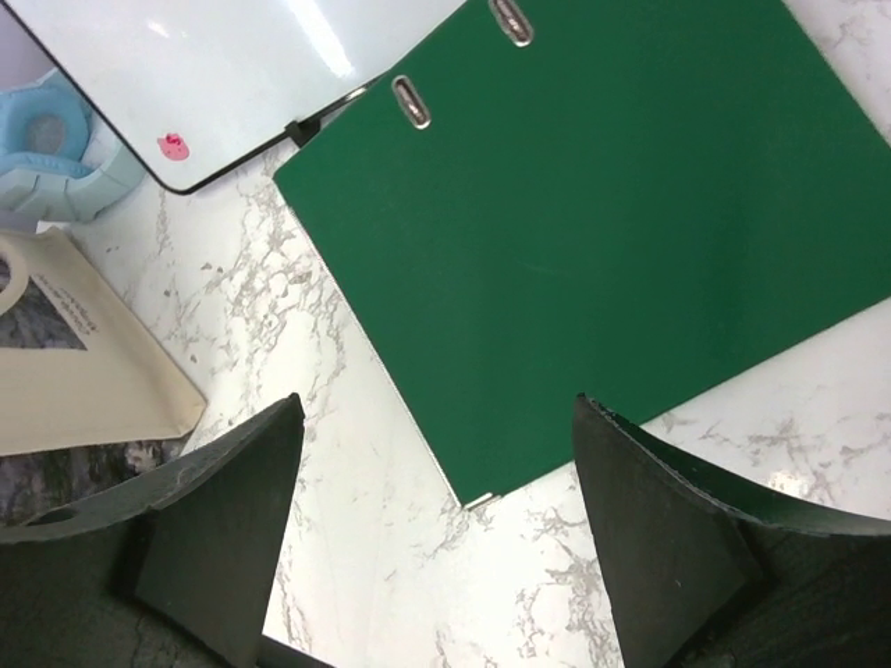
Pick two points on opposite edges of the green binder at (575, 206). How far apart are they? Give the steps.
Actual size ≈ 30.9 cm
Edges: (365, 328), (825, 63)
Size in the image = √((825 − 365)² + (328 − 63)²) = 531 px
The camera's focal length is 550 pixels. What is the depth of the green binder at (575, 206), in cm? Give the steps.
Distance from the camera = focal length × actual size ÷ size in the image = 550 × 30.9 ÷ 531 = 32.0 cm
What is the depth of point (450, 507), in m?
0.381
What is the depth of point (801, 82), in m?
0.287
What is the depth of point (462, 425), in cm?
36.7
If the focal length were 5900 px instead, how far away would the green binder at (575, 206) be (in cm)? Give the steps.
Distance from the camera = focal length × actual size ÷ size in the image = 5900 × 30.9 ÷ 531 = 343.3 cm
